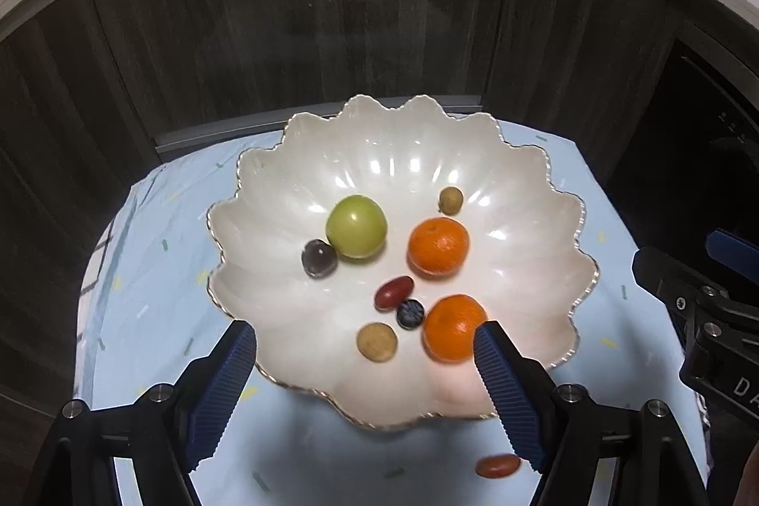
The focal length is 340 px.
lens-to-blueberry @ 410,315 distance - 24 centimeters.
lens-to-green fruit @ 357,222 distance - 25 centimeters.
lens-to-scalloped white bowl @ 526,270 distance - 26 centimeters.
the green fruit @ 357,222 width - 5 centimeters.
